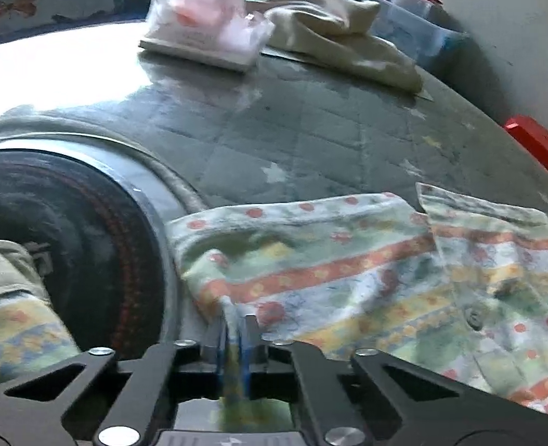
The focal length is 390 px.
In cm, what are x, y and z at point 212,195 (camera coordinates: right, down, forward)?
(-3.8, -1.7, 23.5)

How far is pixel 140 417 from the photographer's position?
64 millimetres

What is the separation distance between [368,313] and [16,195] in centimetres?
21.5

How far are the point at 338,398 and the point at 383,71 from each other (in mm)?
439

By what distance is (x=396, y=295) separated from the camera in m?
0.206

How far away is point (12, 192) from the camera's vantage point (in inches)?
7.86

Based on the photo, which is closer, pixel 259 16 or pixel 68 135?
pixel 68 135

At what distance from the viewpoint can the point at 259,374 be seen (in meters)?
0.098

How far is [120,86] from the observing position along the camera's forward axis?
305 millimetres

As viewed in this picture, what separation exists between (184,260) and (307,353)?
108 millimetres

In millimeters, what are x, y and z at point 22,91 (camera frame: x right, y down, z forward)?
(-218, -118, 274)

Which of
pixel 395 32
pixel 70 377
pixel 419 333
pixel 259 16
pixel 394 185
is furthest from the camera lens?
pixel 395 32

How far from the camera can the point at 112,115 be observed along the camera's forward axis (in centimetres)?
27.2

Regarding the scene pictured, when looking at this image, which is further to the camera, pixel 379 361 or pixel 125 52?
pixel 125 52

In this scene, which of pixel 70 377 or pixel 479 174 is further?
pixel 479 174

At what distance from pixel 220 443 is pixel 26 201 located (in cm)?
20.3

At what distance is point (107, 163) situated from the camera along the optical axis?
23.6cm

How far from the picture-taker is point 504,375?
18.1 cm

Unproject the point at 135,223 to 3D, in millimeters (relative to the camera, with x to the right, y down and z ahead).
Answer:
(-78, 0, 209)

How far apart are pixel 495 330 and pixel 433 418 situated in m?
0.179

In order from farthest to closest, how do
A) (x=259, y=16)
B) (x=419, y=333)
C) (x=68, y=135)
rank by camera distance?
(x=259, y=16), (x=68, y=135), (x=419, y=333)

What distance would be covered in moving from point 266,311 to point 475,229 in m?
0.185

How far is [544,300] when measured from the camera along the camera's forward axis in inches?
9.35
